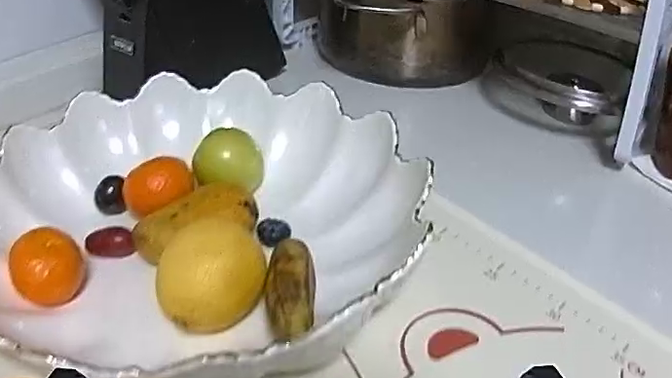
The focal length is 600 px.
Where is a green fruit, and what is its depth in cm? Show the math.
Position in the image: (229, 159)
Edge pixels: (195, 149), (264, 168)
Span in the image = √((264 − 195)² + (168 − 149)²) = 72 px
Physical span ≈ 4.7 cm
Depth = focal length × physical span / span in the image = 600 × 4.7 / 72 = 39.2 cm
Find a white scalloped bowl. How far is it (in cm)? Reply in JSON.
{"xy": [344, 162], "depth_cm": 40.1}
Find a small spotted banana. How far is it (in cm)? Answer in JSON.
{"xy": [290, 288], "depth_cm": 28.9}
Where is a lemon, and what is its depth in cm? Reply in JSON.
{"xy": [209, 274], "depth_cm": 28.9}
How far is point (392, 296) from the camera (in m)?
0.344
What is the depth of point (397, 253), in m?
0.307
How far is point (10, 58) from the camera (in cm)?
52.0
